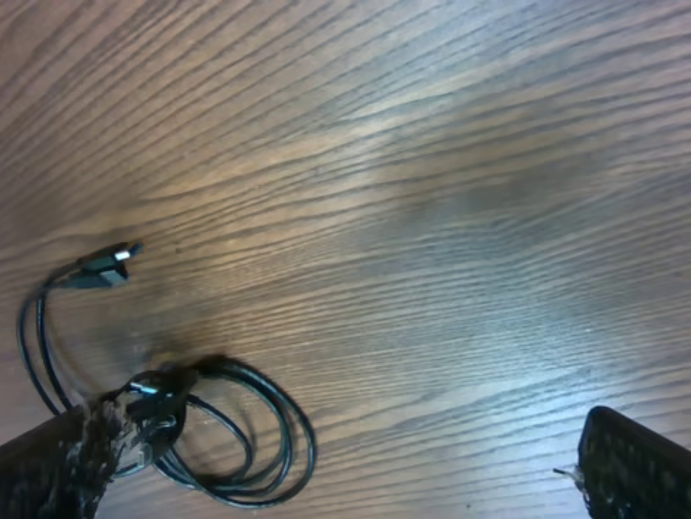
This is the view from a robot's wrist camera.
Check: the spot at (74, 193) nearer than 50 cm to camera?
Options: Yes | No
Yes
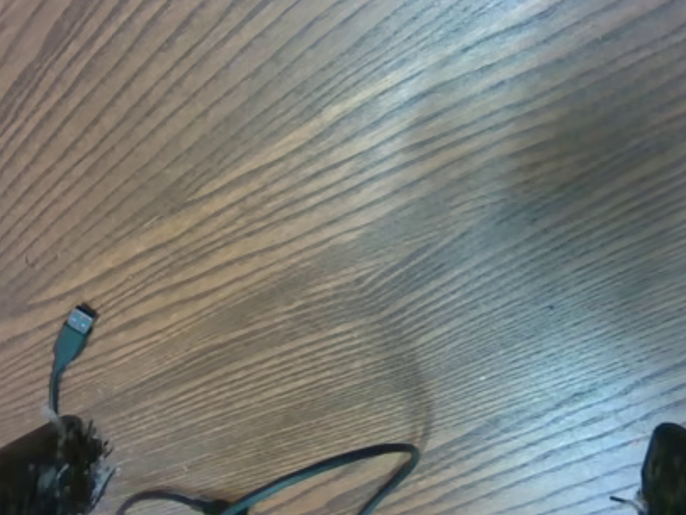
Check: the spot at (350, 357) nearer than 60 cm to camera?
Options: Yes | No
Yes
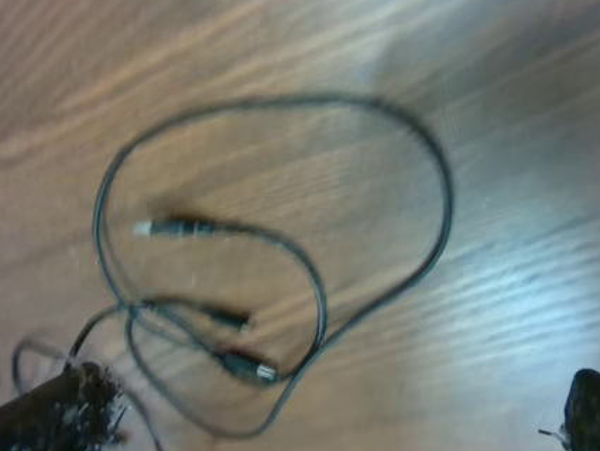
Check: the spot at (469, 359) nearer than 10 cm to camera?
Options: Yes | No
No
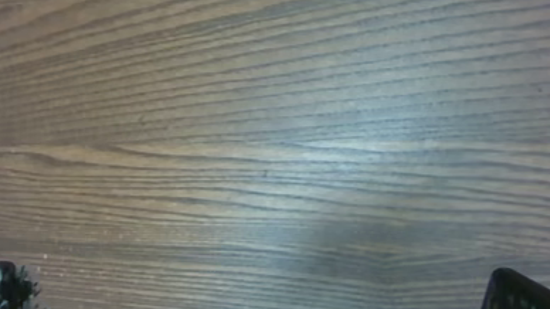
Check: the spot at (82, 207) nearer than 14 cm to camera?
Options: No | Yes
No
